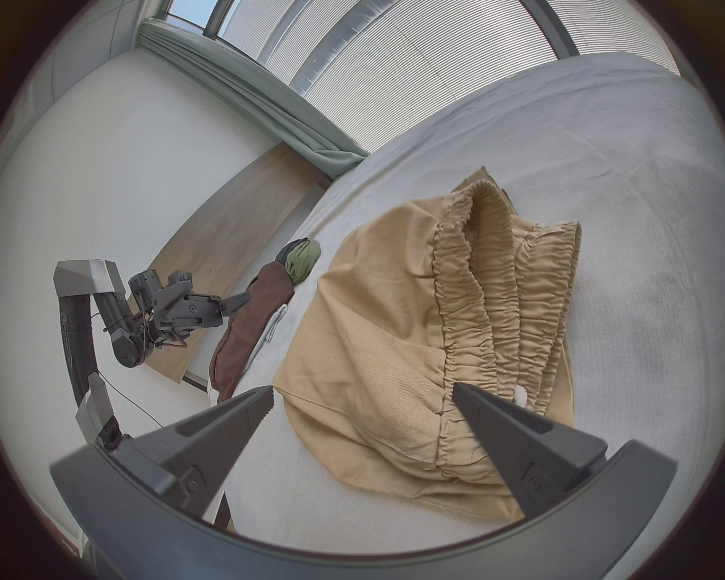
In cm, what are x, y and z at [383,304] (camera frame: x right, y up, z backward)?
(1.6, -1.0, -14.7)

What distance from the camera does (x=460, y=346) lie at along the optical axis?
0.101m

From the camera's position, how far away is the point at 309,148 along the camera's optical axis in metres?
1.028

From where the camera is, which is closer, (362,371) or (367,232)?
(362,371)

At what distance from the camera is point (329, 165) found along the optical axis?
1100 millimetres

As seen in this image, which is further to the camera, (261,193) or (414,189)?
(261,193)

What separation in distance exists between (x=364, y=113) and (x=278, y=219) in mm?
797

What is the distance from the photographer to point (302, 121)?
0.918 meters

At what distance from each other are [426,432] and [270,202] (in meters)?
1.213

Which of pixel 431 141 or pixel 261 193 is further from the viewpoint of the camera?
pixel 261 193

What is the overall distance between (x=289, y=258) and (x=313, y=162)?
3.155ft

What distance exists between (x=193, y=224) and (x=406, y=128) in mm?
1237

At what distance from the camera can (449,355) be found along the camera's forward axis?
0.102m

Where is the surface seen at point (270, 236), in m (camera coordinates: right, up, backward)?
(-0.489, 0.295, -0.979)

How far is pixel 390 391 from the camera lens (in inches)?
3.86

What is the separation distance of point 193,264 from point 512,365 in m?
1.070

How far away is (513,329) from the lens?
0.089m

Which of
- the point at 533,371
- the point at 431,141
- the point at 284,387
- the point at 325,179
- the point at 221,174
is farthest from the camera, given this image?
the point at 325,179

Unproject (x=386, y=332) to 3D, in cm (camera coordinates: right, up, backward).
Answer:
(1.8, -3.0, -13.7)

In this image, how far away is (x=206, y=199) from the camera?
79.9 centimetres

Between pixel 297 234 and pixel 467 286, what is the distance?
2.852 ft

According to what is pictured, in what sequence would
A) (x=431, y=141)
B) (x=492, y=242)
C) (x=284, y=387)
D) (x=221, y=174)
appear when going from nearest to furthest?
(x=492, y=242) < (x=284, y=387) < (x=431, y=141) < (x=221, y=174)

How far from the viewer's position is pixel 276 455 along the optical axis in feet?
0.540
